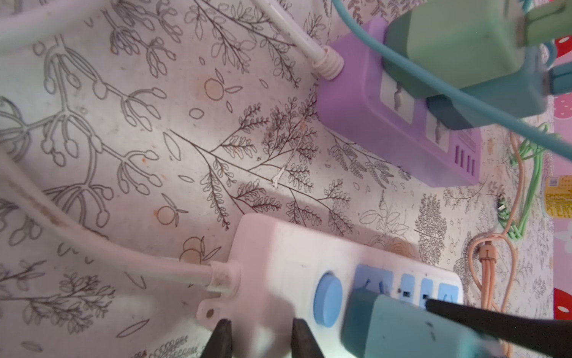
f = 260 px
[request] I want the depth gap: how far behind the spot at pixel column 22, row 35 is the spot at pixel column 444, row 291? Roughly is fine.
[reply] 118 mm
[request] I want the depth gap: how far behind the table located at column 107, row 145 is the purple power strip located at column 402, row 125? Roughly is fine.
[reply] 65 mm
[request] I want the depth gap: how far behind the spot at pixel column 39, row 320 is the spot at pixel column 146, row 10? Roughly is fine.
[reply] 24 mm
